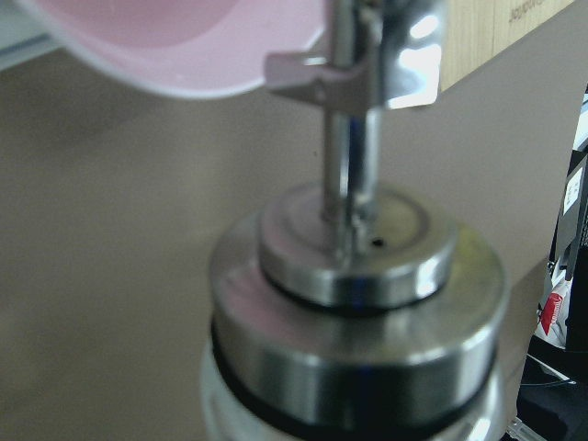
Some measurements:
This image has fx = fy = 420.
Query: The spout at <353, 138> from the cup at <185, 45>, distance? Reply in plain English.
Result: The spout at <353, 138> and the cup at <185, 45> sit about 60 mm from each other.
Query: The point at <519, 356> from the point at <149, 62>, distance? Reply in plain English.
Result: The point at <519, 356> and the point at <149, 62> sit about 932 mm from each other.
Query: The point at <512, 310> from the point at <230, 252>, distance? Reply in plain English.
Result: The point at <512, 310> and the point at <230, 252> sit about 630 mm from each other.
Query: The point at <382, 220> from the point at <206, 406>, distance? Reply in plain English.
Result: The point at <382, 220> and the point at <206, 406> sit about 207 mm from each other.
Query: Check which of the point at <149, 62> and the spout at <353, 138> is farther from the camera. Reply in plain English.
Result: As for the point at <149, 62> and the spout at <353, 138>, the farther away is the spout at <353, 138>.
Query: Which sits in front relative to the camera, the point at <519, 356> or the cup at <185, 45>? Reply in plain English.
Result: Between the point at <519, 356> and the cup at <185, 45>, the one that comes first in depth is the cup at <185, 45>.
